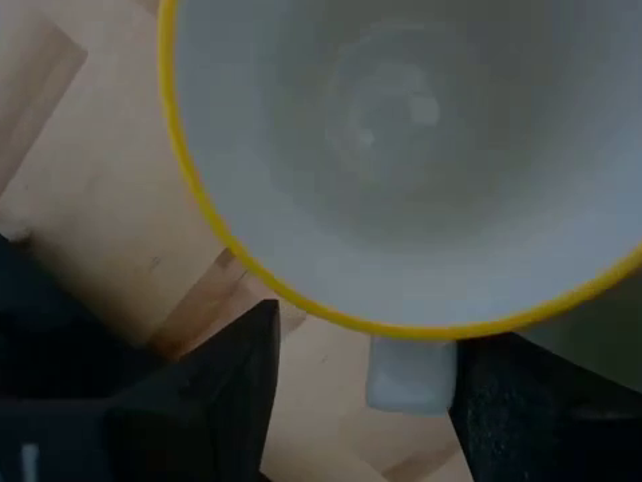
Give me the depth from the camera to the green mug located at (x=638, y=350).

Roughly 17.3 cm

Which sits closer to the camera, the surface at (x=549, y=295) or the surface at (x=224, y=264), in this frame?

The surface at (x=549, y=295)

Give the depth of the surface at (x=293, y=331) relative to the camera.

Roughly 19.1 cm

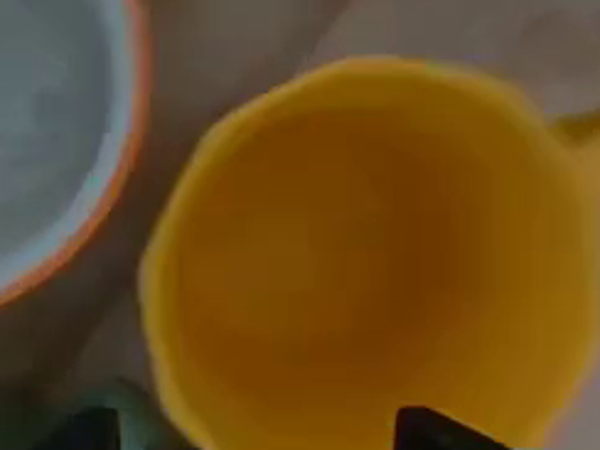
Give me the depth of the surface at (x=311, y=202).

Roughly 23.0 cm

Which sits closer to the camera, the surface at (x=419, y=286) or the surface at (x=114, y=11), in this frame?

The surface at (x=114, y=11)

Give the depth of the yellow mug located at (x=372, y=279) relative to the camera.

Roughly 23.2 cm

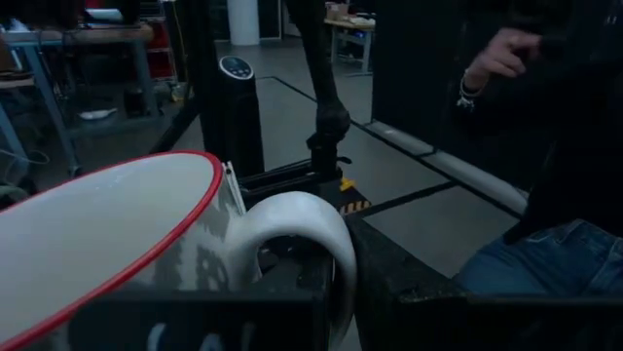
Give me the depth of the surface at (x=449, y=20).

Roughly 234.4 cm

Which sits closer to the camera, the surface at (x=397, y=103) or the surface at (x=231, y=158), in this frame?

The surface at (x=231, y=158)

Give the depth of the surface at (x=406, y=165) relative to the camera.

Roughly 260.9 cm

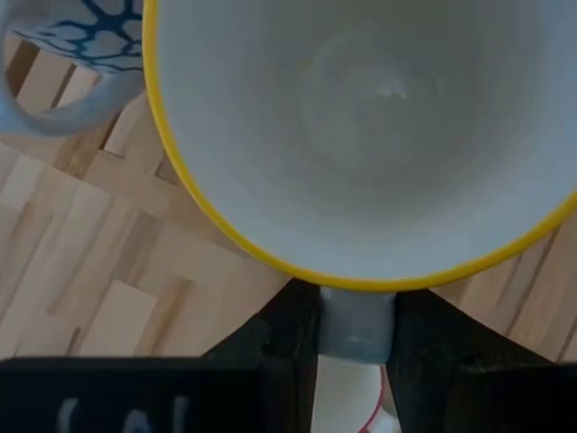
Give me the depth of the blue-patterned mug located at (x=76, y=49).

Roughly 11.6 cm

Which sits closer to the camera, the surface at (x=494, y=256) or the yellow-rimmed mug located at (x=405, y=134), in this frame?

The surface at (x=494, y=256)

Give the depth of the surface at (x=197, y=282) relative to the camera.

Roughly 33.7 cm

